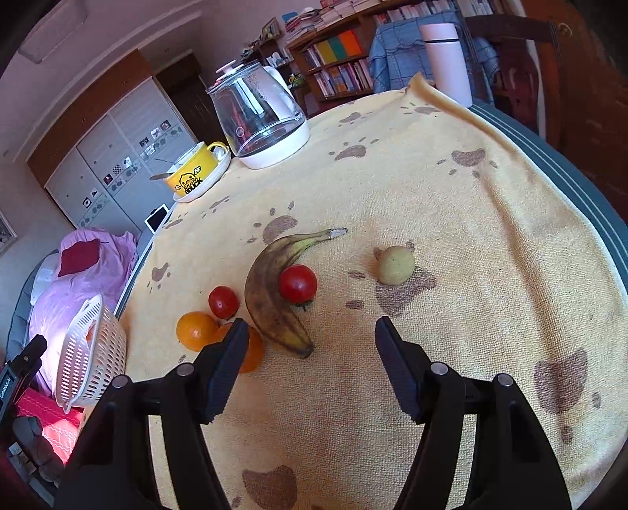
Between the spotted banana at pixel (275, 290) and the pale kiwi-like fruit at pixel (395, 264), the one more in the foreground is the pale kiwi-like fruit.
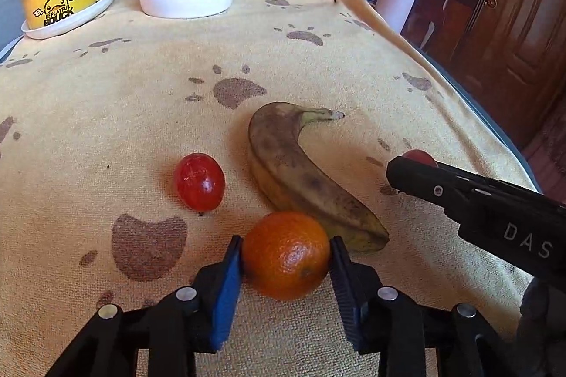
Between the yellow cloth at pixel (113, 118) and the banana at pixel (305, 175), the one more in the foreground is the banana.
